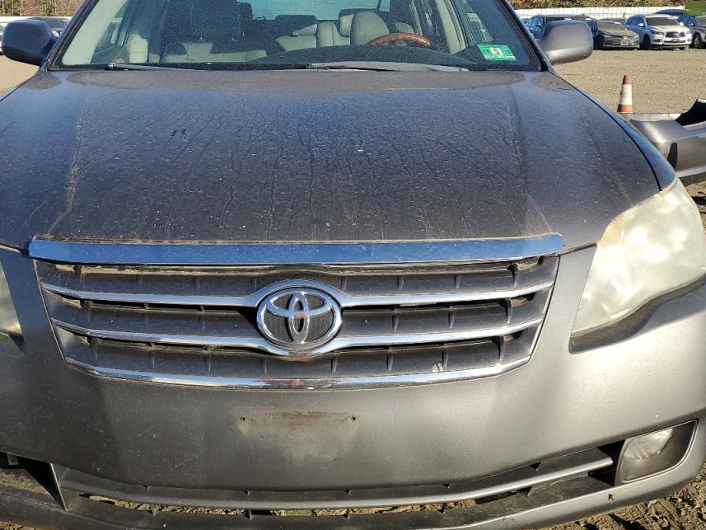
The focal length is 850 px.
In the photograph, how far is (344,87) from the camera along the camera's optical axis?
2.63 m

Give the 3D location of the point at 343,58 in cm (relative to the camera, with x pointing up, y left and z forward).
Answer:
(72, 4, 296)

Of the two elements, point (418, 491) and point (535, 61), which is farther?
point (535, 61)

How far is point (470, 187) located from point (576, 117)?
2.13 ft

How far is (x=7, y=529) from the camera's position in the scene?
2209 mm

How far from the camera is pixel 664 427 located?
6.12 ft

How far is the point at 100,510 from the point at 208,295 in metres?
0.52

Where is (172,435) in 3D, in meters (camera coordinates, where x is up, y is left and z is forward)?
(-0.33, 0.35, 1.63)

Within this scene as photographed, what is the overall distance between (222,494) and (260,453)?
0.45ft

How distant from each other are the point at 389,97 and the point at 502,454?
1196mm

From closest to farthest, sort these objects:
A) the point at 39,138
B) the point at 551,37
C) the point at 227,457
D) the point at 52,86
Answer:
the point at 227,457 < the point at 39,138 < the point at 52,86 < the point at 551,37

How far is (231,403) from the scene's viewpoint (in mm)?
1621

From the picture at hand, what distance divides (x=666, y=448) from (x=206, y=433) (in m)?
1.04

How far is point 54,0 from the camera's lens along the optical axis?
6123cm

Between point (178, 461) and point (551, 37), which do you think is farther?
point (551, 37)

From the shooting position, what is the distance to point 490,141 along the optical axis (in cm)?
216

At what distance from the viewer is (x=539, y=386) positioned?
1720 mm

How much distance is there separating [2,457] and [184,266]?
1.98 feet

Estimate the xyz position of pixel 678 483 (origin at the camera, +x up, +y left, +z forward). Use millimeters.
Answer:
(-487, -724, 1971)

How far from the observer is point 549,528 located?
7.50 ft

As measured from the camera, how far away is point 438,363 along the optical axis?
167 centimetres

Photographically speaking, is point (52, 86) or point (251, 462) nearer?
point (251, 462)

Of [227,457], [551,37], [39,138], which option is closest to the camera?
[227,457]
